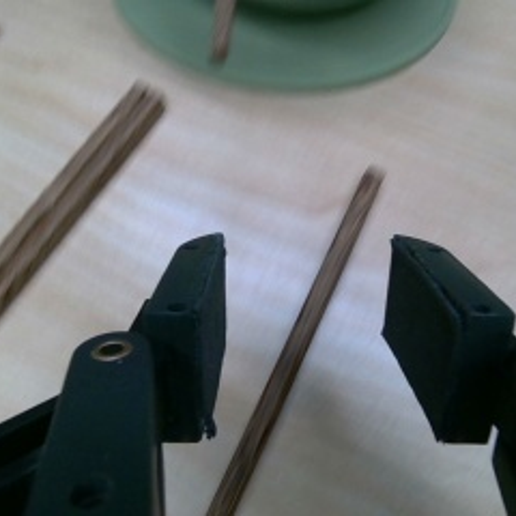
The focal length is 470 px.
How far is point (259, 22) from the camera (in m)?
0.195
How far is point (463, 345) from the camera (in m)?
0.073
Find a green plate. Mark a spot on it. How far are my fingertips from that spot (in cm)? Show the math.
Where the fingertips would meet: at (307, 284), depth: about 11.2 cm
Green plate: at (353, 48), depth: about 19.1 cm
Ahead = object depth - fingertip depth = 19.1 - 11.2 = 7.9 cm
Right of the fingertips: about 2.5 cm
Down from the fingertips: about -9.2 cm
Total distance = sqrt(ahead^2 + right^2 + down^2) = sqrt(7.9^2 + 2.5^2 + (-9.2)^2) = 12.4 cm
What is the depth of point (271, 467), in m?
0.125
